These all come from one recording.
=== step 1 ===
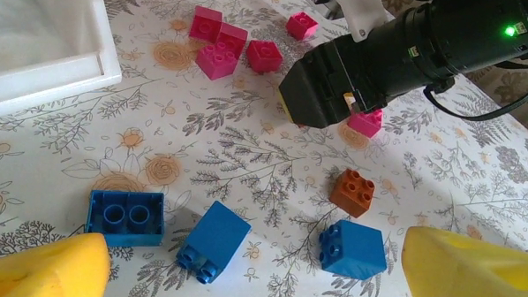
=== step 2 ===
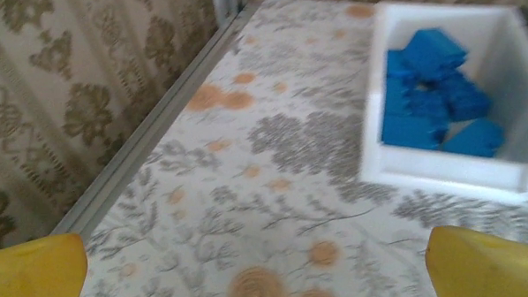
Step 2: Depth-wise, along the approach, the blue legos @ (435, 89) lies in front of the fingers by 24 cm.
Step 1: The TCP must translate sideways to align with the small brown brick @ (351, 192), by 9 cm to the right.
